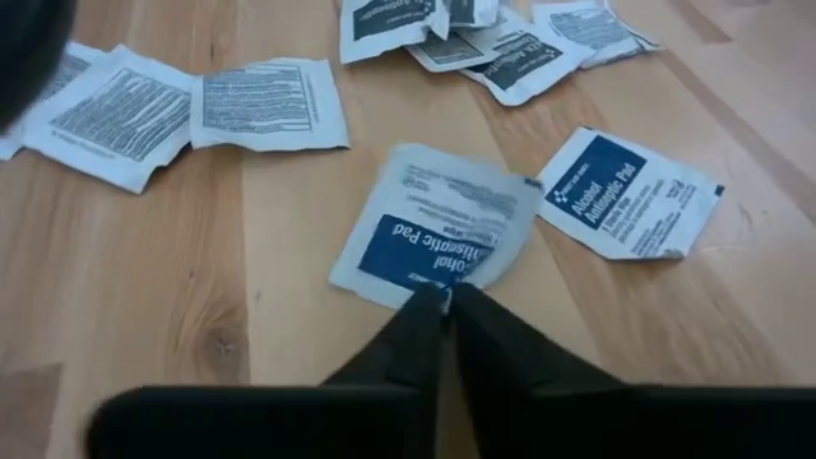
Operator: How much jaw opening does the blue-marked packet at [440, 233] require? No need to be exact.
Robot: Something like 39 millimetres.
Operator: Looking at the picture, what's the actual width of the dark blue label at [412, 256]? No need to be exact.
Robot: About 15 millimetres, judging by the image.
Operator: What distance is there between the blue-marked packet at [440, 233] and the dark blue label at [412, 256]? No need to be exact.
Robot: Around 10 millimetres.
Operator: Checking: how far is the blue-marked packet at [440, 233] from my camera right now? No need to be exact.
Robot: Close to 105 millimetres.
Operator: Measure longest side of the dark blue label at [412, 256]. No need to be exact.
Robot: 25 millimetres or so.
